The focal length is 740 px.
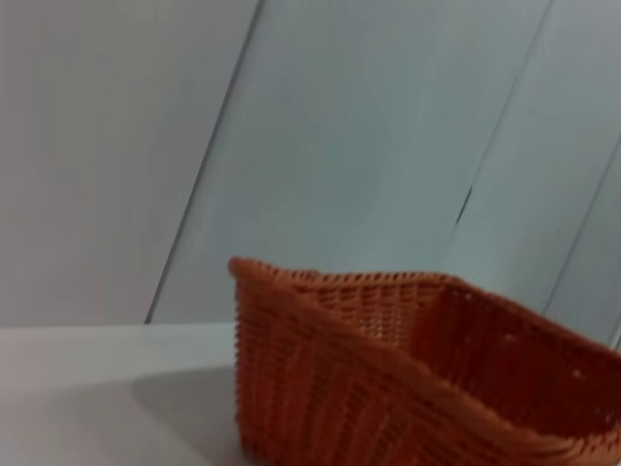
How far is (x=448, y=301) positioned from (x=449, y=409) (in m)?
0.28

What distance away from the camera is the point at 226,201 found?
1.721 ft

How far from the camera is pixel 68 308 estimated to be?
0.46 m

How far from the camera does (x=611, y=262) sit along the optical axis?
1.17 m

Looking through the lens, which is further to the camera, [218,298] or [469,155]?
[469,155]

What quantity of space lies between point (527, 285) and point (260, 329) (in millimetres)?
672

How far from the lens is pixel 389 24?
1.854 ft

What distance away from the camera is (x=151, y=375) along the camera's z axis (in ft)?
1.45

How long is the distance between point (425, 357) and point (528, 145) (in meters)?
0.34

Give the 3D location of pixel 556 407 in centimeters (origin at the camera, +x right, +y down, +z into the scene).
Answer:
(17.0, 12.1, 51.6)

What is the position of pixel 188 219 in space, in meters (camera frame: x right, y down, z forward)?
(-0.084, -0.009, 0.506)

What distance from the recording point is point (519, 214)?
86.2 cm

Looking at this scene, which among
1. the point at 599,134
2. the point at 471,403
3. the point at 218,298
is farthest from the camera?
the point at 599,134

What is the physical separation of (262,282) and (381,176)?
0.998ft

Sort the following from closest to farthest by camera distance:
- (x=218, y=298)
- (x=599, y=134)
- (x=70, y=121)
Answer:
(x=70, y=121) → (x=218, y=298) → (x=599, y=134)

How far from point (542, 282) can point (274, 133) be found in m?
0.60

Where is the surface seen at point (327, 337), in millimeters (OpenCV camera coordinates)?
(8, 47, 334)

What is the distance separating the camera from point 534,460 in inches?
11.14

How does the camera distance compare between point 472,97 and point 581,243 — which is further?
point 581,243

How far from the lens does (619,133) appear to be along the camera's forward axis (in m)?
0.97

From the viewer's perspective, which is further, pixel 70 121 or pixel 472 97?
pixel 472 97

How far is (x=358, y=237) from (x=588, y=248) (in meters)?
0.56

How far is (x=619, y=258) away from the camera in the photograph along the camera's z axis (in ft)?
3.90
